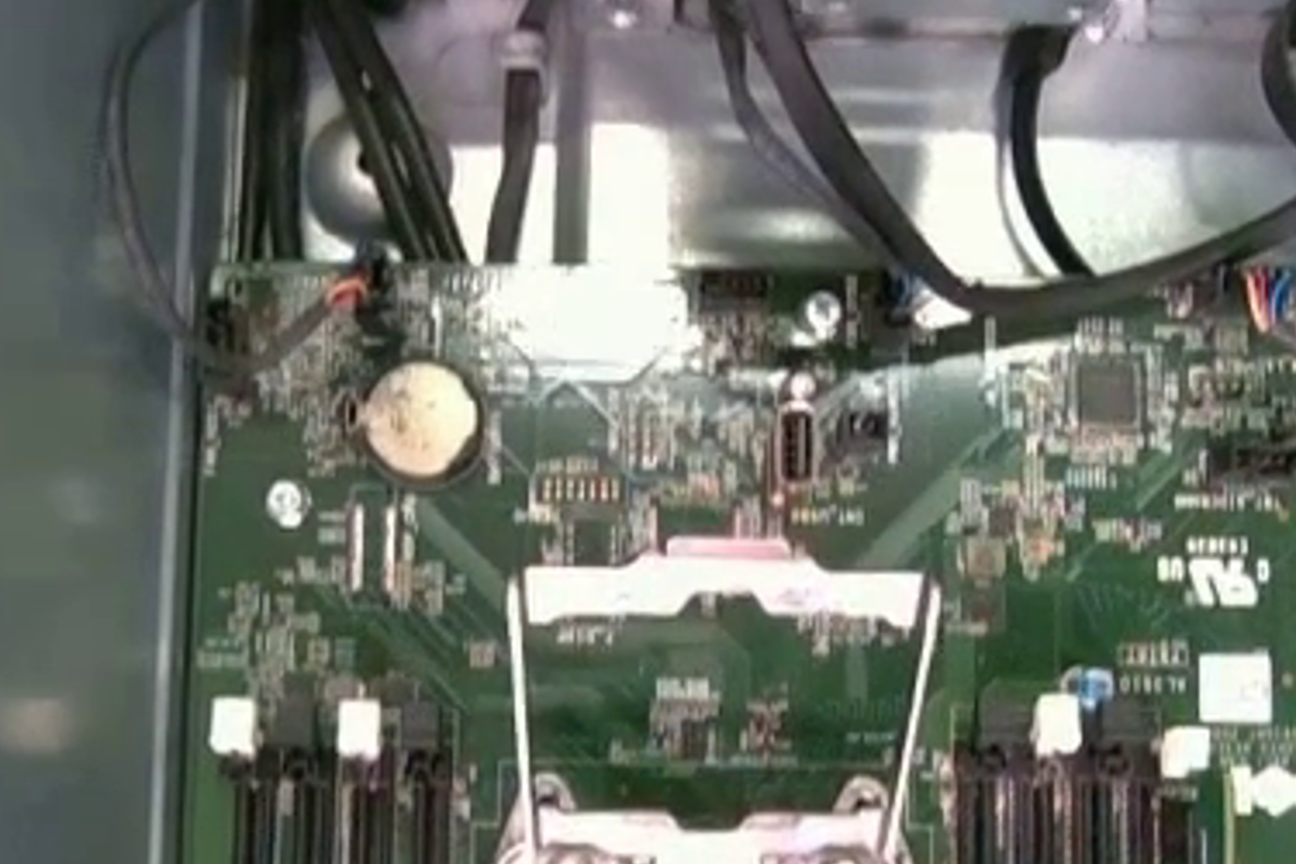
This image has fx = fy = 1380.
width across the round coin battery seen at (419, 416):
2.3 centimeters
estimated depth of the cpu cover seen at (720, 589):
24.2 centimeters
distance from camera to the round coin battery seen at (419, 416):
23.8 centimeters
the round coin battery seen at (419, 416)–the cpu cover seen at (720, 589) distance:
6.0 centimeters
